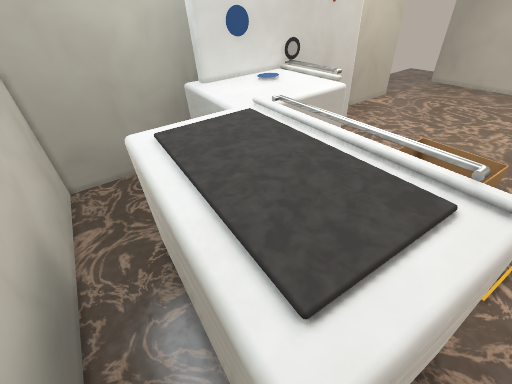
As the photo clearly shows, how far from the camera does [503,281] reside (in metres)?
1.183

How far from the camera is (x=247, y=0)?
1735 millimetres

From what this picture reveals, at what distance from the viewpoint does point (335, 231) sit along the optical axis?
56.4 centimetres

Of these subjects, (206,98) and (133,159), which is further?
(206,98)

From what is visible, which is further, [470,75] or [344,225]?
[470,75]

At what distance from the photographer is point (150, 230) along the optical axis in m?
1.596

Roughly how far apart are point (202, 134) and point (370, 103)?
9.409ft

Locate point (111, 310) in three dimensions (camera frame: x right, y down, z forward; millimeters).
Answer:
(-658, 540, 1181)

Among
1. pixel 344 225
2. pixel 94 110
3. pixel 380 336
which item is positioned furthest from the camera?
pixel 94 110

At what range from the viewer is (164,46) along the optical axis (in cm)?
184.5

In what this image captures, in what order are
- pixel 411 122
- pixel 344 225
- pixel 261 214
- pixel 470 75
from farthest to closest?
1. pixel 470 75
2. pixel 411 122
3. pixel 261 214
4. pixel 344 225

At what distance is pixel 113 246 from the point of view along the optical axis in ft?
4.938

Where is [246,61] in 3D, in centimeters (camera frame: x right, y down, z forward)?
(-7.1, -97.2, 193.2)

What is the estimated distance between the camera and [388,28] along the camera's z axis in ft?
9.661

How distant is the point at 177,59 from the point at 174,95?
10.17 inches

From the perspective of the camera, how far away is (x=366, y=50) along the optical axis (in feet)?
9.587

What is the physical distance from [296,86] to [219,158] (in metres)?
1.027

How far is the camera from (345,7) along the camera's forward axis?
2175 millimetres

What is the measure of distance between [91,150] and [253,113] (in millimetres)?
1394

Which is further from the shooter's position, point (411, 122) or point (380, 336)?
point (411, 122)

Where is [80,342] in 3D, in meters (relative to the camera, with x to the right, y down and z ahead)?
(-0.725, 0.622, 1.071)

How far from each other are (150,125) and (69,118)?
52.0cm

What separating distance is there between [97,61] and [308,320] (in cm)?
198.4
